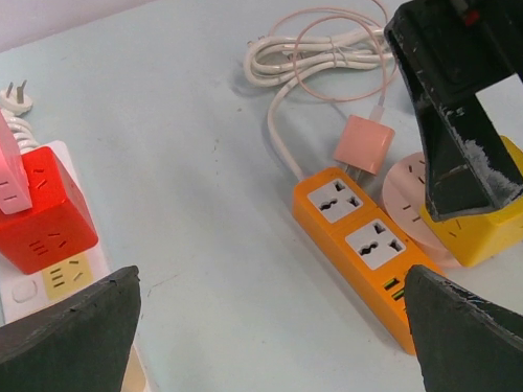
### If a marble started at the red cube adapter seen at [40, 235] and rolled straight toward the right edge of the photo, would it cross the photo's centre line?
yes

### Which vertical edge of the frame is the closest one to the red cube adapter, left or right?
left

